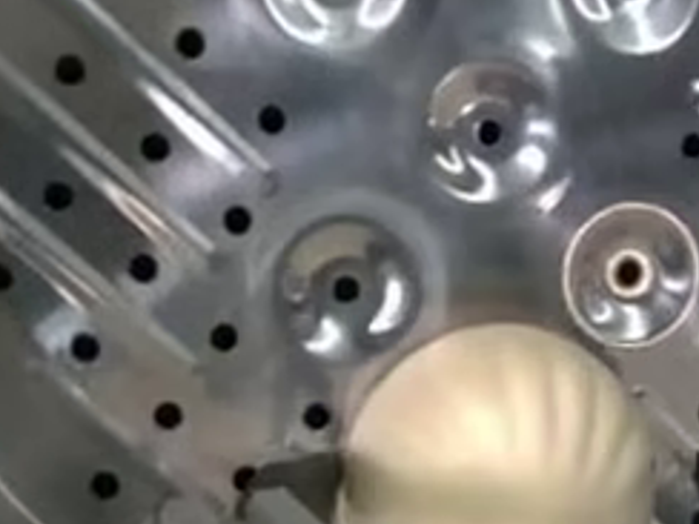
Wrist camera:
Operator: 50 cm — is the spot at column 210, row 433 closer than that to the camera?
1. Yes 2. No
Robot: 1
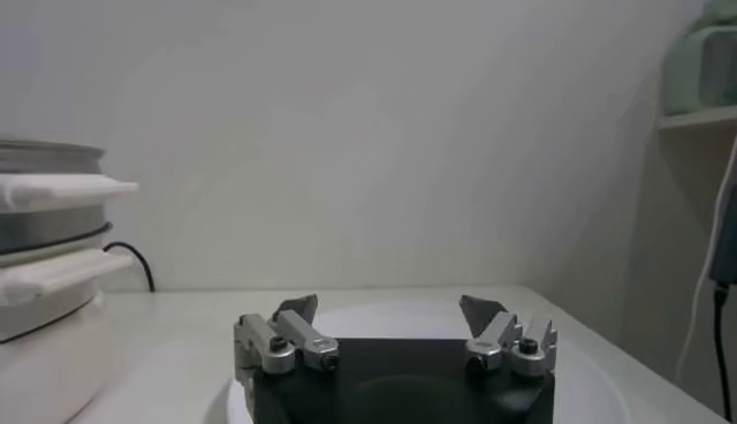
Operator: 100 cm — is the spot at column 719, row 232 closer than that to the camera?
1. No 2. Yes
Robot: 2
